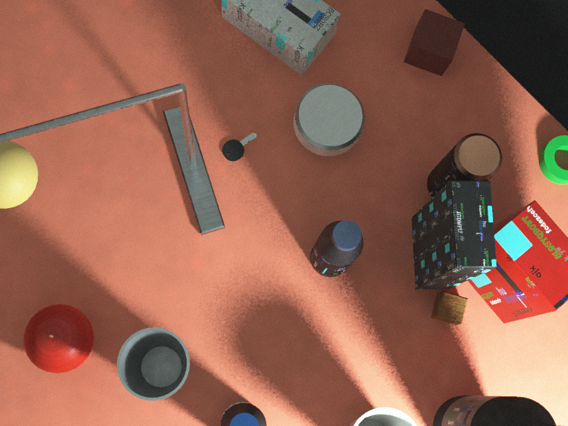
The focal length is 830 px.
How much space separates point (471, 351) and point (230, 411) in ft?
1.00

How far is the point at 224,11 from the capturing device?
103.2cm

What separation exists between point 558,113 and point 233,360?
751 mm

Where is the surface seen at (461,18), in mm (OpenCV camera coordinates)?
(303, -332, 1419)

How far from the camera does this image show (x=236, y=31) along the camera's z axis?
1.05 metres

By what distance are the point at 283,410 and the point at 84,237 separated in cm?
30.9

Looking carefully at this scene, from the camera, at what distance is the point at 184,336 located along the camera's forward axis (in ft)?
3.18

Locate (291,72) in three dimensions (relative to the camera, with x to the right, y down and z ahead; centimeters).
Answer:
(0.9, -17.6, 104.5)

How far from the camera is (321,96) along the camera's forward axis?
100.4 centimetres

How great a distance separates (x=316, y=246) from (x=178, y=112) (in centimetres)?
24.4

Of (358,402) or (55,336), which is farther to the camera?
(358,402)

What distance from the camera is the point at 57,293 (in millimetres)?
968

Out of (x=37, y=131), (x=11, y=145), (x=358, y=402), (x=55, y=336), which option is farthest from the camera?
(x=358, y=402)

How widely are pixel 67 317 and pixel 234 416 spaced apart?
0.708 feet

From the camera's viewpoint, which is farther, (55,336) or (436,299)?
(436,299)

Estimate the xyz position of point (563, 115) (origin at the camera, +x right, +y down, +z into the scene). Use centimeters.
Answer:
(46.4, -16.2, 138.4)

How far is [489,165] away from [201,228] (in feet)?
1.11

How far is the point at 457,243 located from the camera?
0.82 metres

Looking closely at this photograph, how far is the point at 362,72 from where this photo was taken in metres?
1.05

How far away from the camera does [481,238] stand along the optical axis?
828mm

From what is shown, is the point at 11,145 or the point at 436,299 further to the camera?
the point at 436,299

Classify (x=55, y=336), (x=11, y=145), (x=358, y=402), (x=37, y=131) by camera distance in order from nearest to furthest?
(x=37, y=131) < (x=11, y=145) < (x=55, y=336) < (x=358, y=402)

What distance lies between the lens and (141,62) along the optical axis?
3.394 feet
